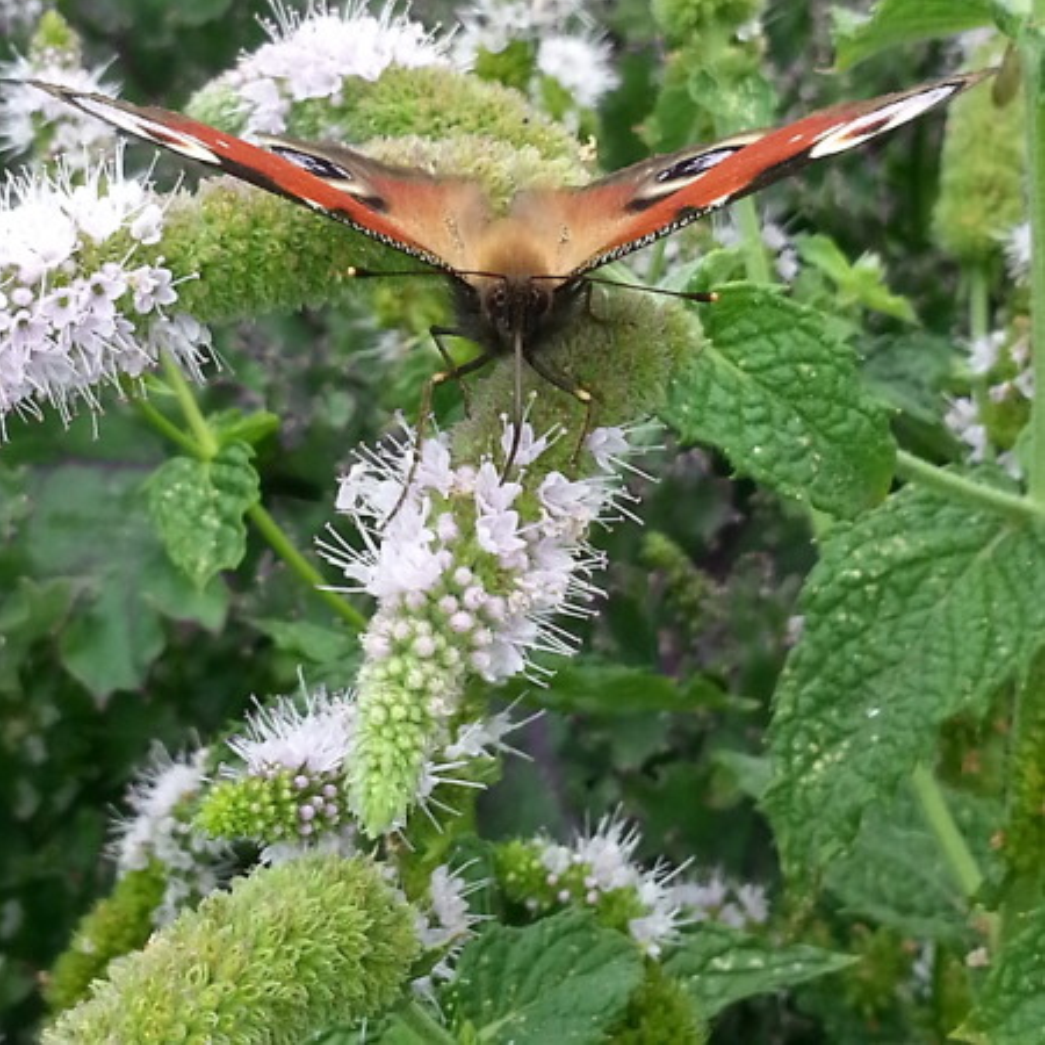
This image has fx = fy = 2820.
The depth of the broad green leaf @ <783, 402> is 176mm.
Side to side, the width of the mint flower cluster @ <458, 591> is about 15mm.
The camera is separated from the mint flower cluster @ <458, 591> by 157mm.
